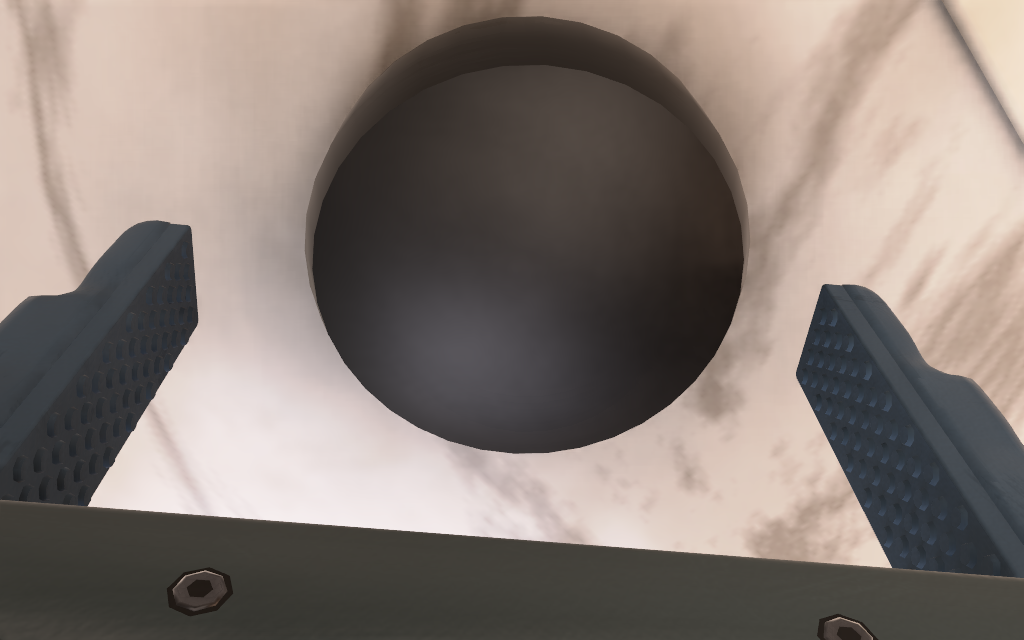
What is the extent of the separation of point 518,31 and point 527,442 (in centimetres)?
8.0

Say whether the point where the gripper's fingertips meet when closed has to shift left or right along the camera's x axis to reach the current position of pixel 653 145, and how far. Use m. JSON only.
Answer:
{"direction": "right", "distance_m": 0.025}

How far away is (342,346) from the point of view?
0.175 metres

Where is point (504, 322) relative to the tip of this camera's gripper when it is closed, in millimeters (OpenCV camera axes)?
(0, 4, 0)

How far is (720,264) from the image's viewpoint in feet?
0.541

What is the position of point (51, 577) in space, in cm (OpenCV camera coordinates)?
(-3.5, 2.0, 6.9)

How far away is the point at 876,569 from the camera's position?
79 mm

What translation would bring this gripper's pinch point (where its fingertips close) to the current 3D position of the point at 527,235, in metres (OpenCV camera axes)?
(0.004, -0.011, -0.008)

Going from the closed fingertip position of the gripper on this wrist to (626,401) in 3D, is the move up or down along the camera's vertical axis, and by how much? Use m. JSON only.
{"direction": "down", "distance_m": 0.019}

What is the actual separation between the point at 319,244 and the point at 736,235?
0.248ft

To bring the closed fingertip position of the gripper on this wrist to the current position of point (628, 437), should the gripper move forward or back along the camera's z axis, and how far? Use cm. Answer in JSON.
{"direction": "forward", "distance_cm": 5.5}

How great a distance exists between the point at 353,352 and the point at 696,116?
77 mm

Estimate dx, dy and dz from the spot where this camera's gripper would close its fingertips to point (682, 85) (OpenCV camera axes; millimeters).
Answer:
(33, -41, 7)

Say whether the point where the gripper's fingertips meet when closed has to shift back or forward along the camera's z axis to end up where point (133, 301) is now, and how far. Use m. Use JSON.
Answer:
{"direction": "back", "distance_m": 0.032}

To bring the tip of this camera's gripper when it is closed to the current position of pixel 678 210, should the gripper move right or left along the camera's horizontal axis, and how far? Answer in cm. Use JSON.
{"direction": "right", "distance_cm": 3.0}

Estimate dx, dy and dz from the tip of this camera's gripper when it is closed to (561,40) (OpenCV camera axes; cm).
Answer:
(0.9, -4.5, -0.9)

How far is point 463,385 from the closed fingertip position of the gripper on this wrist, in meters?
0.019

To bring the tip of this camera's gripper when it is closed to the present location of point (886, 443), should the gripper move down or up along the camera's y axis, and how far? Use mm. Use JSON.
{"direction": "down", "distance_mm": 21}

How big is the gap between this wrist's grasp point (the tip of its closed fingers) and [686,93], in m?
0.050

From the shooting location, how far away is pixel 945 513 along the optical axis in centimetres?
11.4
